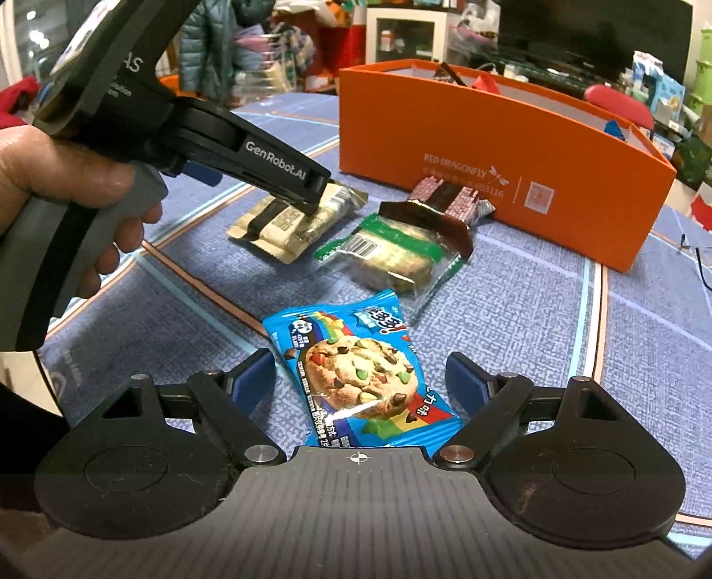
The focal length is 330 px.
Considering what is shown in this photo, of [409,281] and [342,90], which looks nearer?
[409,281]

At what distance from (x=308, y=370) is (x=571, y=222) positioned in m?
0.224

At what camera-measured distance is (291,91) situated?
1383mm

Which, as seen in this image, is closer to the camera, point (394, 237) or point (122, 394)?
point (122, 394)

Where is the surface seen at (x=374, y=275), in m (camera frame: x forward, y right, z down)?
(0.201, 0.006, -0.003)

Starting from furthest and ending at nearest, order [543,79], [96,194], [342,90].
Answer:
1. [543,79]
2. [342,90]
3. [96,194]

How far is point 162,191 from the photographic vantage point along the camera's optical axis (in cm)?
15.1

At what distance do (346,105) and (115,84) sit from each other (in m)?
0.217

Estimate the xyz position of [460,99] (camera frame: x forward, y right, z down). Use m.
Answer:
(0.213, 0.071, -0.133)

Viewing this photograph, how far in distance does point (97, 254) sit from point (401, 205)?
19.1 centimetres

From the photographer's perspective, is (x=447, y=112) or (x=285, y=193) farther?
(x=447, y=112)

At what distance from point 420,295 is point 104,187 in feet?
0.557

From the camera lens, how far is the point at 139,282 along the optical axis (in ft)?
0.661

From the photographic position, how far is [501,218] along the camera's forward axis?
0.256 metres

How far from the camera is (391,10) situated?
1.331 metres

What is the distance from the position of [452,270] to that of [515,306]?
4.9 centimetres

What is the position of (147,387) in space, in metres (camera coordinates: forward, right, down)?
(0.072, -0.058, 0.029)

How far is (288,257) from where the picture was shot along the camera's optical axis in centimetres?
21.4

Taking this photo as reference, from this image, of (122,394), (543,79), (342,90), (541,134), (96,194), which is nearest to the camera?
(122,394)

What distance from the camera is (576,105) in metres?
0.283

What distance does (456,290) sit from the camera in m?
0.204

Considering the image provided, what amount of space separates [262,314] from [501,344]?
138 millimetres

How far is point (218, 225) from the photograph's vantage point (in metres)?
0.252
